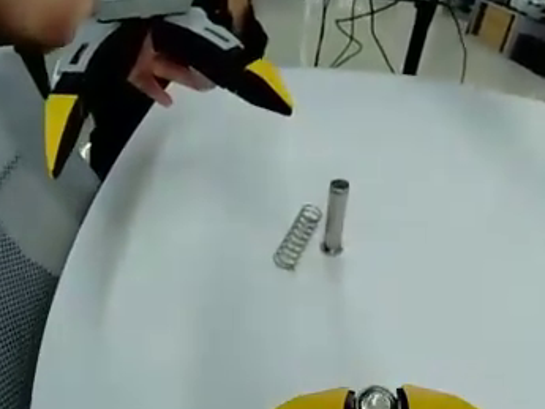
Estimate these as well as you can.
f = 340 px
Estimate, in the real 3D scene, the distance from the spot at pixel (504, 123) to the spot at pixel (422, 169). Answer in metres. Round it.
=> 0.22 m
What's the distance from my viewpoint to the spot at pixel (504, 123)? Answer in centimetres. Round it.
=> 39 cm
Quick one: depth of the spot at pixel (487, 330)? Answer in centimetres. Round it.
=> 17 cm
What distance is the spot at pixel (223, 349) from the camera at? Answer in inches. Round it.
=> 7 in
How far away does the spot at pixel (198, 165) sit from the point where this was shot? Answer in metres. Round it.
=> 0.31 m
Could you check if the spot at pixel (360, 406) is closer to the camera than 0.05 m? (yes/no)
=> no
